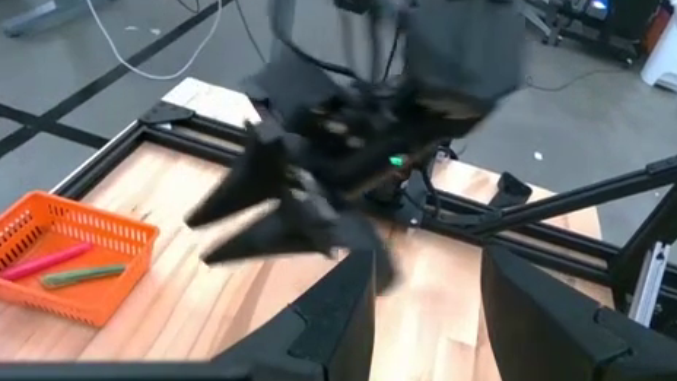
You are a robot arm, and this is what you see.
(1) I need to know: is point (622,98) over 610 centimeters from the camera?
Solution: no
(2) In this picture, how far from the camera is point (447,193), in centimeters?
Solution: about 73.4 centimeters
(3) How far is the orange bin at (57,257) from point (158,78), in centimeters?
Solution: about 203.3 centimeters
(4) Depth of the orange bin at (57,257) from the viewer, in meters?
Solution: about 0.559 meters
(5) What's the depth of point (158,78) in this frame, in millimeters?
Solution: about 2410 millimeters
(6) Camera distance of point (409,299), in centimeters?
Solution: about 59.6 centimeters
